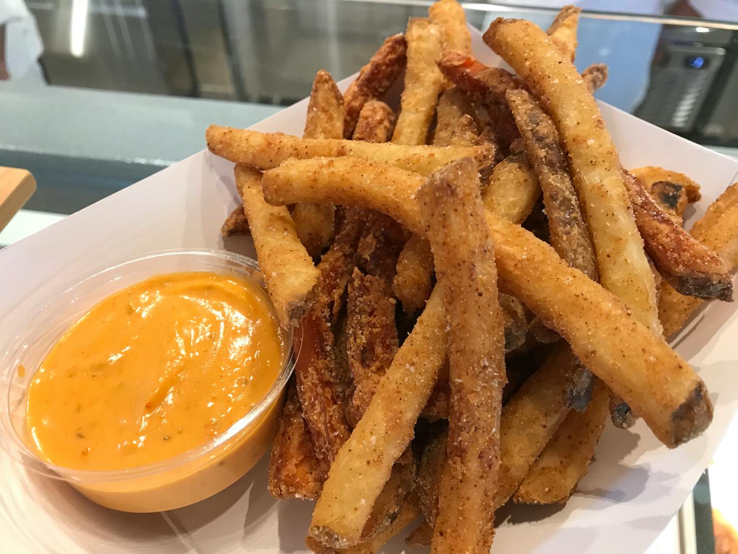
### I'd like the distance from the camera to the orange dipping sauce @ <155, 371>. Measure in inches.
Roughly 6.2 inches.

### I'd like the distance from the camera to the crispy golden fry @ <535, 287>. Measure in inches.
Roughly 5.1 inches.

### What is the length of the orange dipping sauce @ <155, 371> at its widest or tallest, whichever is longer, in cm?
Roughly 6.0 centimeters.

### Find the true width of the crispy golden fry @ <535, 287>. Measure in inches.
Roughly 0.4 inches.

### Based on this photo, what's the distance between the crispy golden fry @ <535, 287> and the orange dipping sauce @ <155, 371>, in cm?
Roughly 8.4 centimeters.

